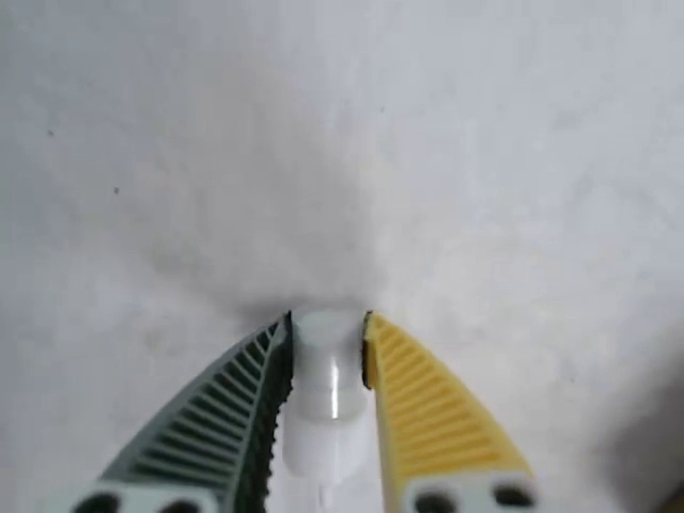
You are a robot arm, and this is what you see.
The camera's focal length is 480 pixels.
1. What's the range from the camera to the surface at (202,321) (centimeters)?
13.6 cm
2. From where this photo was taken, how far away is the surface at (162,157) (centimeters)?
11.7 cm
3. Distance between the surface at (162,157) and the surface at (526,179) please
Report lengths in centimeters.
9.0 cm
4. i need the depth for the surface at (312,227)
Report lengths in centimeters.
12.7 cm
